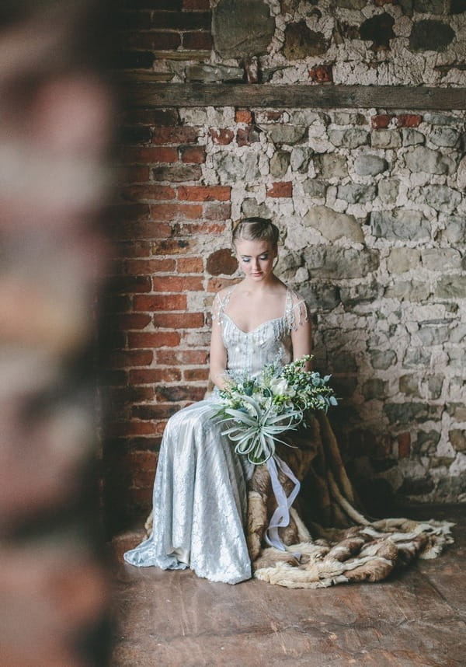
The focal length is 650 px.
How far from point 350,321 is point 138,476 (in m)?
1.38

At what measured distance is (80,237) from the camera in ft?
0.72

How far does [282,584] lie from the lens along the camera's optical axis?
8.57 feet

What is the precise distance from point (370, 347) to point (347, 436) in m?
0.49

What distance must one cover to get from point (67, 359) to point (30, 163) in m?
0.06

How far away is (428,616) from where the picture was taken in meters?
2.37

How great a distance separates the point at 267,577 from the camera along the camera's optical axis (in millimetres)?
2660

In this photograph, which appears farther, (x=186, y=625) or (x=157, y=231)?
(x=157, y=231)

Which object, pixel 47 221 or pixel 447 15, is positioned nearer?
pixel 47 221

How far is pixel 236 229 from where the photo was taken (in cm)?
308

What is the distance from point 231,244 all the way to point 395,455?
1.44 metres

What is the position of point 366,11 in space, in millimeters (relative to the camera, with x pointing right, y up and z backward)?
(668, 1606, -3266)

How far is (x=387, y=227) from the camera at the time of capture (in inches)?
135

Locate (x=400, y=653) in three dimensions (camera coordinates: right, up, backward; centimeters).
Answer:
(54, -104, -213)

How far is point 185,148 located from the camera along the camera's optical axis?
3.29 m

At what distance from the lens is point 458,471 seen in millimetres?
3572

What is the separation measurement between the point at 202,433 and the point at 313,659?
105 cm

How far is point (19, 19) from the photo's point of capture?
0.67 feet

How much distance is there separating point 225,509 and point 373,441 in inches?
43.0

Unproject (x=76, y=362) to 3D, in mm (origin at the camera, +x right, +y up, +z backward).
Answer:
(-52, -10, -218)

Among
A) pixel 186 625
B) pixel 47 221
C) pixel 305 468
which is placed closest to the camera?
pixel 47 221

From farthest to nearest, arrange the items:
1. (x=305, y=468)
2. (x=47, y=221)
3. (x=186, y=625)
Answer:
(x=305, y=468) > (x=186, y=625) > (x=47, y=221)

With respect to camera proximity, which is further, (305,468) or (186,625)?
(305,468)
